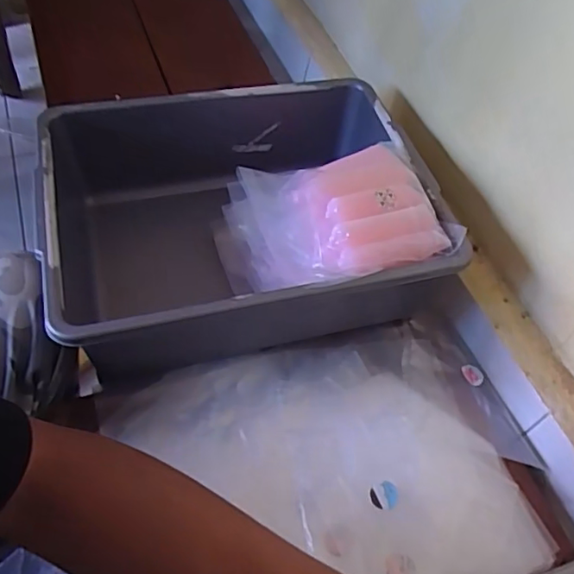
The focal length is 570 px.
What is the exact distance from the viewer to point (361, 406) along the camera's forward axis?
550 millimetres

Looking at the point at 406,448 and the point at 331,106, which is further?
the point at 331,106

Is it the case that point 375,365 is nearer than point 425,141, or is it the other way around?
point 375,365

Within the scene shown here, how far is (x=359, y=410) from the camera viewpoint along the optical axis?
21.58 inches

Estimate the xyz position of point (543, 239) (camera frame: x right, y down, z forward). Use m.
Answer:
(0.248, -0.046, 0.550)

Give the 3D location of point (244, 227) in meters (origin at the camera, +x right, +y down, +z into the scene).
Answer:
(-0.046, -0.065, 0.625)

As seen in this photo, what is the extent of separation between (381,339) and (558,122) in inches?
10.57

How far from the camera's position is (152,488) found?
35.9cm

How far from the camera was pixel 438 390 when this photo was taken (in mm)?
574

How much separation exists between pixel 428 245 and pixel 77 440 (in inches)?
13.61

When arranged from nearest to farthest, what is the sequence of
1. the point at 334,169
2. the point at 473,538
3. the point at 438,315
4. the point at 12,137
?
the point at 473,538 → the point at 334,169 → the point at 438,315 → the point at 12,137

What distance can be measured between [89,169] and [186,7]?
0.47 meters

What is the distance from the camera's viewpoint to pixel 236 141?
0.70 meters

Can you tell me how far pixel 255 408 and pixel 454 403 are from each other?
0.652 ft

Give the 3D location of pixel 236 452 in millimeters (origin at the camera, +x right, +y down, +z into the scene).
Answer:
(-46, 152, 525)

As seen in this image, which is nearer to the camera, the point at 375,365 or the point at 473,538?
the point at 473,538

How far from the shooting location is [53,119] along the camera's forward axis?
612 millimetres

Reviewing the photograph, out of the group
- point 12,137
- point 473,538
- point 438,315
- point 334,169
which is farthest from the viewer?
point 12,137

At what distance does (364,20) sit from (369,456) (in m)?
0.81

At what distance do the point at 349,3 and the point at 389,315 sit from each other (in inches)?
25.90

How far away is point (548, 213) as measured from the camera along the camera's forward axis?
53.6cm

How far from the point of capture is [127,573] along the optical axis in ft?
1.13

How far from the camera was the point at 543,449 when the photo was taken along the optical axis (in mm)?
544
